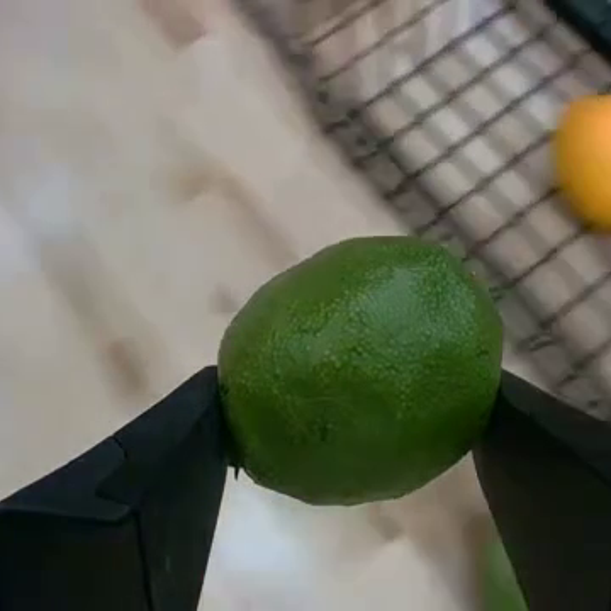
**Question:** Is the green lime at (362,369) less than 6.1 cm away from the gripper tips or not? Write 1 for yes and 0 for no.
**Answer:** 1

